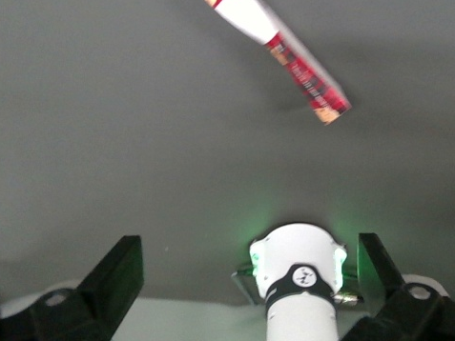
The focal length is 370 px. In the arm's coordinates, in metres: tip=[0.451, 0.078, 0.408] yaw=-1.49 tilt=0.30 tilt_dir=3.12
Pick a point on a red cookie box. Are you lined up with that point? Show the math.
Red cookie box: at (277, 46)
Where the gripper would land: (271, 34)
Error right in the picture ≈ 0.007 m
Error up in the picture ≈ -0.015 m
Picture right, in the arm's axes = (cos(yaw), sin(yaw)) = (cos(-1.49), sin(-1.49)) = (0.081, -0.997)
Picture up, in the arm's axes = (-sin(yaw), cos(yaw)) = (0.997, 0.081)
Move = error right × picture right + error up × picture up = 0.007 × (0.081, -0.997) + (-0.015) × (0.997, 0.081) = (-0.014, -0.008) m
Target = tip + move = (0.451, 0.078) + (-0.014, -0.008) = (0.437, 0.070) m
Length of the move = √((-0.014)² + (-0.008)²) = 0.016 m
Lined up (within 0.02 m)? 0.016 < 0.02, so yes
